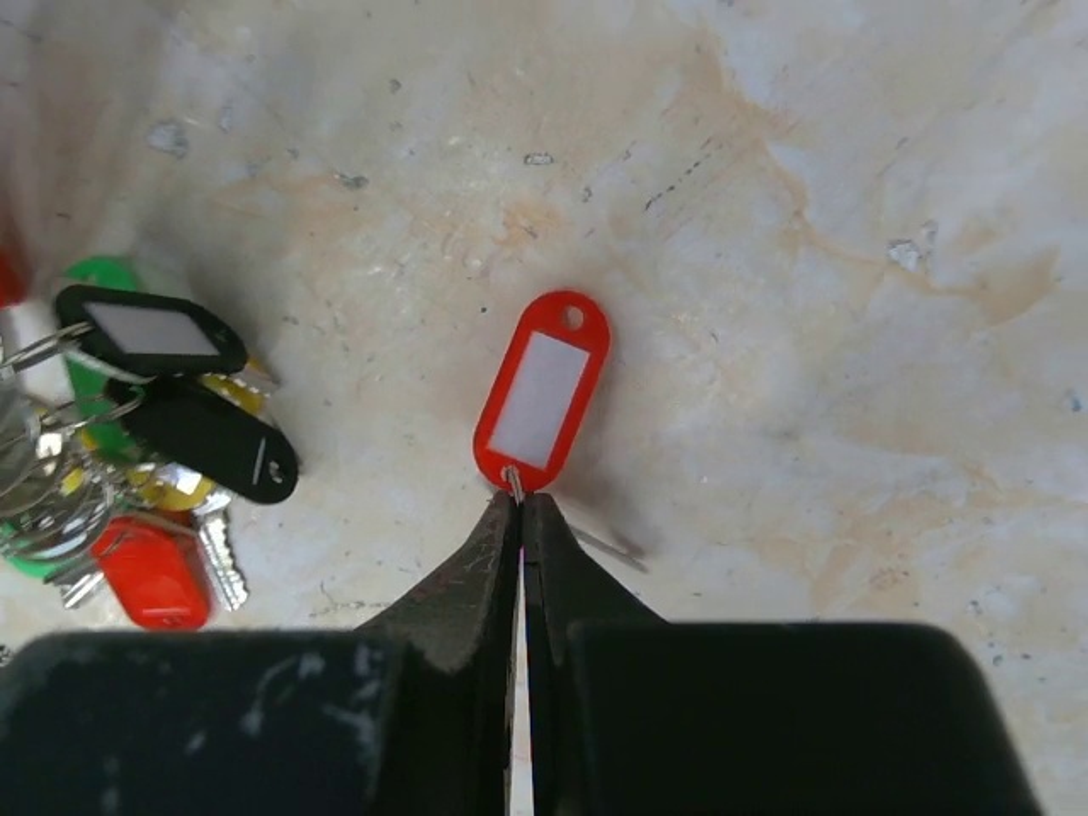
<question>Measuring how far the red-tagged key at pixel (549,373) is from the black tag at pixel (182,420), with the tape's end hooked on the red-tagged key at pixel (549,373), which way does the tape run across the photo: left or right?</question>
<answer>Left</answer>
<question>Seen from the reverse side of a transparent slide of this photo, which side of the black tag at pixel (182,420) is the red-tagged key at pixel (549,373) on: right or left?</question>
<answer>Left</answer>
